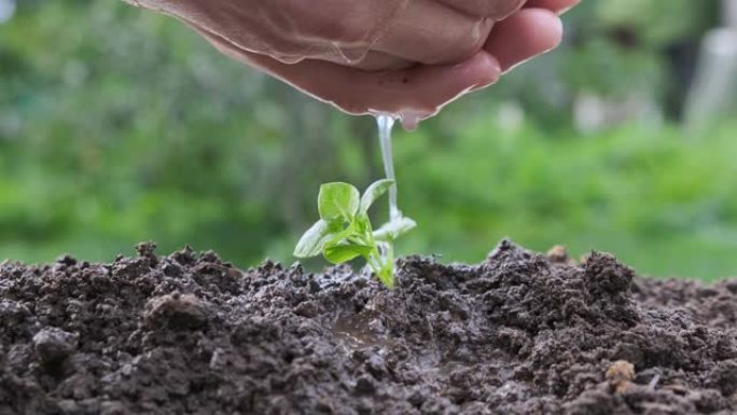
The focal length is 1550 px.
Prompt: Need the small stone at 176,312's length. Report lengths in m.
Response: close to 0.016 m

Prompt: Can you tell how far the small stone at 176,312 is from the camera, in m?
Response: Somewhere near 0.403 m.

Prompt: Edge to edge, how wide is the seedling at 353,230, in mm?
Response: Something like 27 mm.

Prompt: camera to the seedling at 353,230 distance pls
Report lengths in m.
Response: Estimated at 0.452 m.

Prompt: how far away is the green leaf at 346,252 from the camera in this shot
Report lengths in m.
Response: That's 0.455 m.

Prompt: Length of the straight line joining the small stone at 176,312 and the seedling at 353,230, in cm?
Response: The distance is about 7.0 cm.

